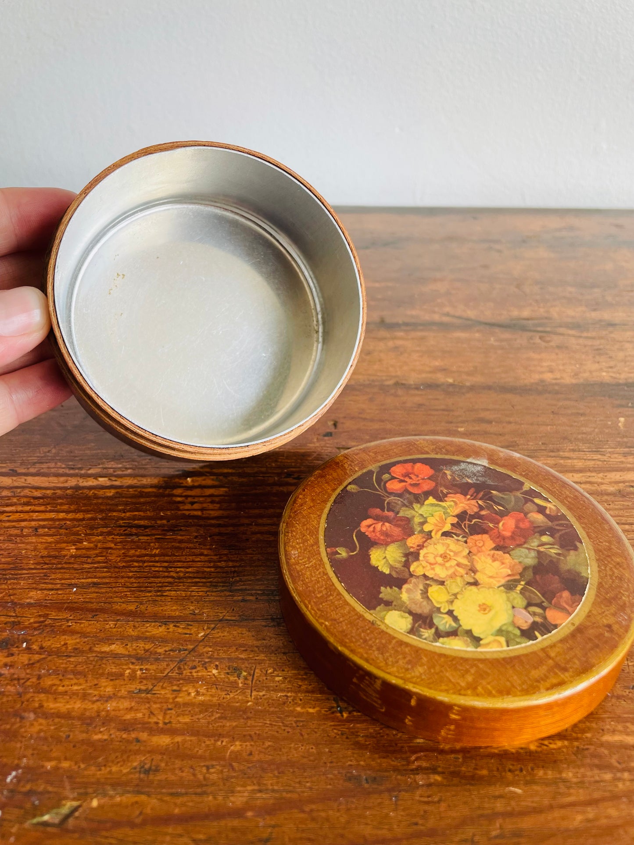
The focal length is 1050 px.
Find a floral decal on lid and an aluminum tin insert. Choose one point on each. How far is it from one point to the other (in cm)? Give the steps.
Floral decal on lid: pixel (456, 554), depth ≈ 28.3 cm
Aluminum tin insert: pixel (205, 301), depth ≈ 33.4 cm
Offset in the image plane ≈ 10.3 cm
Depth offset = 33.4 - 28.3 = 5.1 cm
Straight-line distance = sqrt(offset in the image plane^2 + depth offset^2) = sqrt(10.3^2 + 5.1^2) = 11.5 cm
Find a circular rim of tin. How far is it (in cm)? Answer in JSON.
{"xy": [132, 427], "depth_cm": 28.7}
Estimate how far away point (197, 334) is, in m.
0.331
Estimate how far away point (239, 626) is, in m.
0.282
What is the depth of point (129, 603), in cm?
28.8
